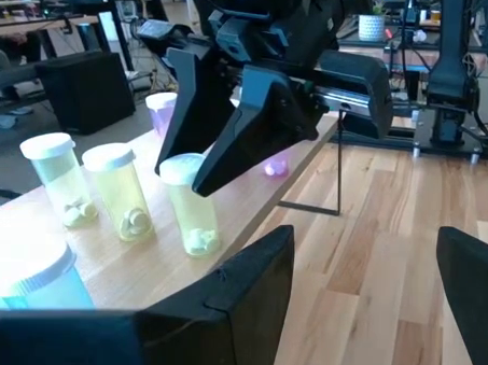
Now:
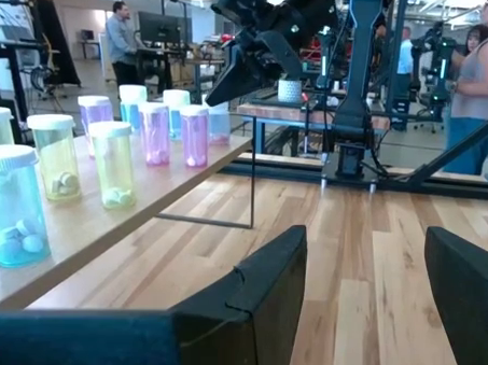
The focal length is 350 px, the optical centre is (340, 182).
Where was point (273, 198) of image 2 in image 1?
[360, 173]
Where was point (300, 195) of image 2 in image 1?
[389, 168]
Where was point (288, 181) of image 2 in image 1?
[375, 148]
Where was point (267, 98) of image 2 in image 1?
[347, 37]
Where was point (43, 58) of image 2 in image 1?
[139, 7]
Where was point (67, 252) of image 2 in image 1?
hidden
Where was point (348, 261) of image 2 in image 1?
hidden
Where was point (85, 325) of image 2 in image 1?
on the gripper
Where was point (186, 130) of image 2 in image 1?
hidden
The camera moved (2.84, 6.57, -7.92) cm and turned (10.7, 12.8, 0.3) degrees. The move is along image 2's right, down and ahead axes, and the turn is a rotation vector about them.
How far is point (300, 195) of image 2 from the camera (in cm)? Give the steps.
Same point in image 1: (389, 168)
Lens distortion: small
Without the rotation = (389, 168) rotated by (-10.7, -12.8, -0.3) degrees = (310, 234)
Shift in y = 234 − 195 = 39 px
Pixels from centre = 234 − 182 = 52 px
Depth = (focal length × move down − pixels from centre × move ahead) ÷ shift = (350 × 6.57 − 52 × (-7.92)) ÷ 39 = (2299.5 − (-411.84)) ÷ 39 = 2711.34 ÷ 39 = 69.5 cm
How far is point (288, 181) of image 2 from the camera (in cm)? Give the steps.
Same point in image 1: (375, 148)
Lens distortion: small
Without the rotation = (375, 148) rotated by (-10.7, -12.8, -0.3) degrees = (296, 214)
Shift in y = 214 − 181 = 33 px
Pixels from centre = 214 − 182 = 32 px
Depth = (focal length × move down − pixels from centre × move ahead) ÷ shift = (350 × 6.57 − 32 × (-7.92)) ÷ 33 = (2299.5 − (-253.44)) ÷ 33 = 2552.94 ÷ 33 = 77.4 cm
